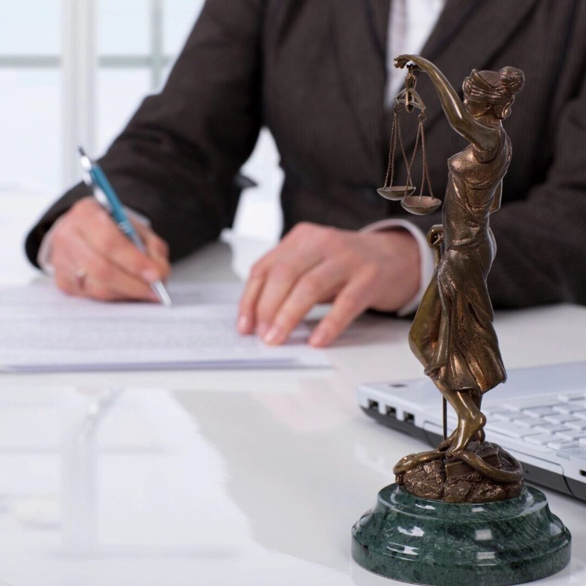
**Please tell me whether the bronze statue located at x=458, y=371 or the spot at pixel x=144, y=472 is farther from the camera.**
spot at pixel x=144, y=472

**Which is closer to where the photo was taken from, the spot at pixel x=64, y=449 or the lady justice statue located at x=465, y=263?**
lady justice statue located at x=465, y=263

**Report the depth value at the spot at pixel x=306, y=494. [metres] Roughly is fine.**
1.05

**For this image, determine the depth of the spot at pixel x=173, y=380. [metres] Roughly is fine.**
1.34

**If you measured straight from the lady justice statue located at x=465, y=263 to the bronze statue located at x=458, y=371 with a ruler, what would you get, in metres? Roughly is fine.**
0.07

**Distance of the spot at pixel x=306, y=494 relative to the spot at pixel x=64, y=449, in metres? Roughly is fine.**
0.20

**How far is the spot at pixel x=173, y=380 located from the spot at pixel x=144, y=472, in metres? Roughly is fine.**
0.26

